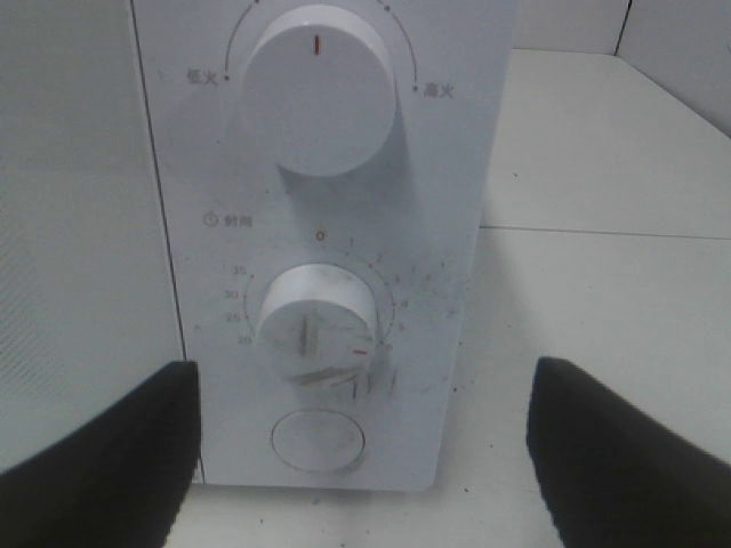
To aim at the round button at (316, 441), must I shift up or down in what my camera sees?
Down
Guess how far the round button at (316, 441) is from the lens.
21.9cm
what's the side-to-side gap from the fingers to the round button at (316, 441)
1.7cm to the left
